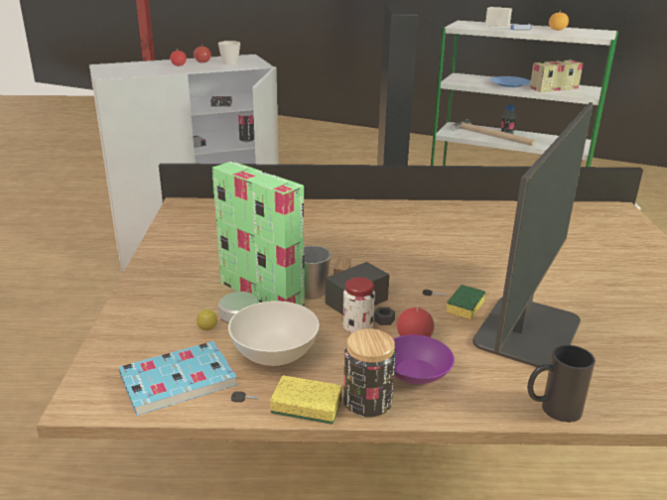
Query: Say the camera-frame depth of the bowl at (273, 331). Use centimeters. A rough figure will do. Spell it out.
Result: One hundred thirty-one centimetres.
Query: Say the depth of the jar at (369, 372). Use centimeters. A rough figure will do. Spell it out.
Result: One hundred six centimetres.
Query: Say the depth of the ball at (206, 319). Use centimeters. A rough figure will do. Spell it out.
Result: One hundred thirty centimetres.
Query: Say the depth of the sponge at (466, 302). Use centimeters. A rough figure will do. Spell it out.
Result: One hundred thirty-nine centimetres.
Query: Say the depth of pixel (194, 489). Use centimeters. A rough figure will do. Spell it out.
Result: One hundred seventy-five centimetres.
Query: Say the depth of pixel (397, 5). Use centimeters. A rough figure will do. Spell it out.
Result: Two hundred thirty-nine centimetres.
